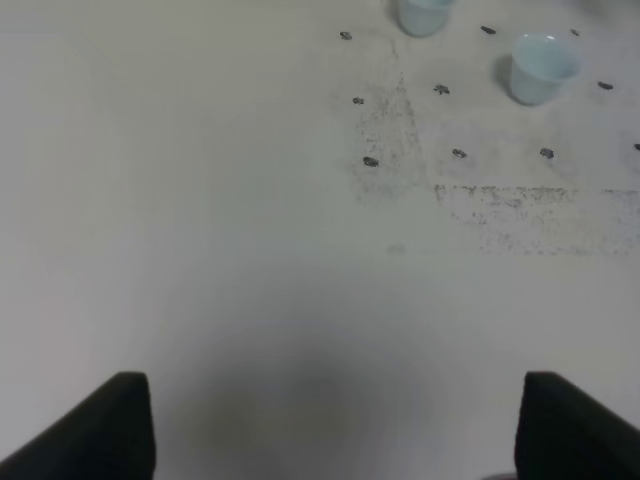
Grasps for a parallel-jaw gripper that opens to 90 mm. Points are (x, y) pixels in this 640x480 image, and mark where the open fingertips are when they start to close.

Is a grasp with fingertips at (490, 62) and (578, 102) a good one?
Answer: Yes

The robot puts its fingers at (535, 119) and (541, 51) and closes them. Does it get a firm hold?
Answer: Yes

